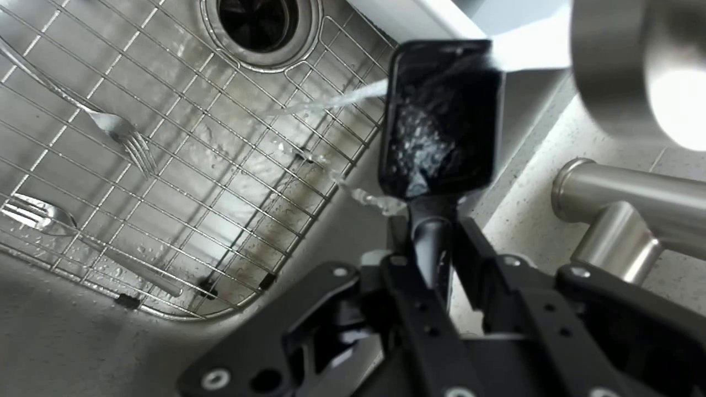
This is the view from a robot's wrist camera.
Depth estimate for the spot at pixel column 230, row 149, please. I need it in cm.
roughly 44.5 centimetres

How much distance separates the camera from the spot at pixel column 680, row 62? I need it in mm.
roughly 73 millimetres

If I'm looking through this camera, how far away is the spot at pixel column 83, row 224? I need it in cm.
roughly 40.2 centimetres

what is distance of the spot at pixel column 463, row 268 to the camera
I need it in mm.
roughly 152 millimetres

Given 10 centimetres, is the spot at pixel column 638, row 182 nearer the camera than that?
no

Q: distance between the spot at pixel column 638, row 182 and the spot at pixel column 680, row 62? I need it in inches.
roughly 10.0 inches

